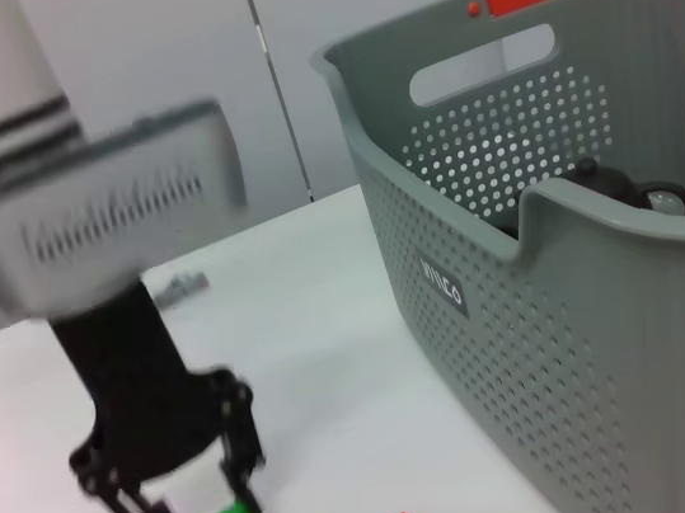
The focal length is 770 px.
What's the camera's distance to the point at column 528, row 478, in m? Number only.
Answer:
0.384
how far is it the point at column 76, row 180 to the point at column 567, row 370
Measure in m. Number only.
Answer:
0.194
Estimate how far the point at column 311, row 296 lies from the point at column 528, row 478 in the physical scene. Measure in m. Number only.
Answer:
0.267
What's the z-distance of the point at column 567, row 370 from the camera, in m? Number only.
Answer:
0.290
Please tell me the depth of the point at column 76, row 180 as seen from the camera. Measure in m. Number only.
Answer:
0.280
